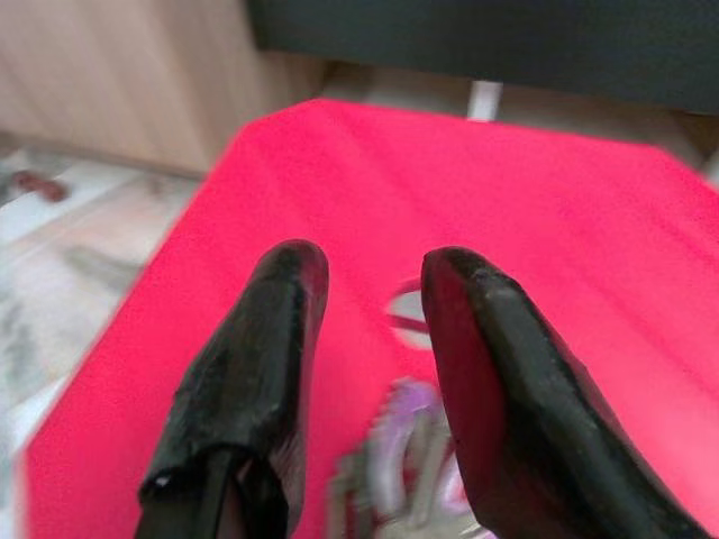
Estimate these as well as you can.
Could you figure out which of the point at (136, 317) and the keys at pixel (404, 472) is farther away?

The point at (136, 317).

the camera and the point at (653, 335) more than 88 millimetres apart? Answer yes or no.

Yes.

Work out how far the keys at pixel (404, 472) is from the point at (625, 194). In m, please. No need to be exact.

0.17 metres.

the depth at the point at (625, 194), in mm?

217 millimetres.

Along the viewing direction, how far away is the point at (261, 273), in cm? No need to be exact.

8 centimetres.

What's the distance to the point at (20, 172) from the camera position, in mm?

963 millimetres.

